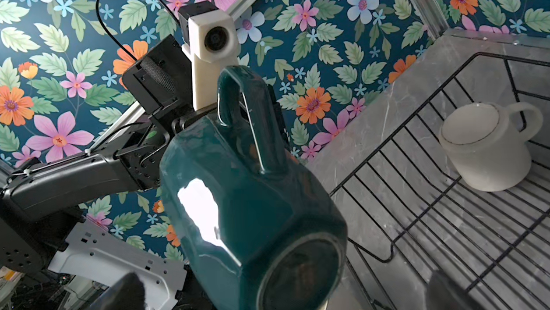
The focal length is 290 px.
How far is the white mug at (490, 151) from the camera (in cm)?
35.3
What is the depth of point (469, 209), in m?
0.41
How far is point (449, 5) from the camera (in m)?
0.70
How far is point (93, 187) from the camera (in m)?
0.37
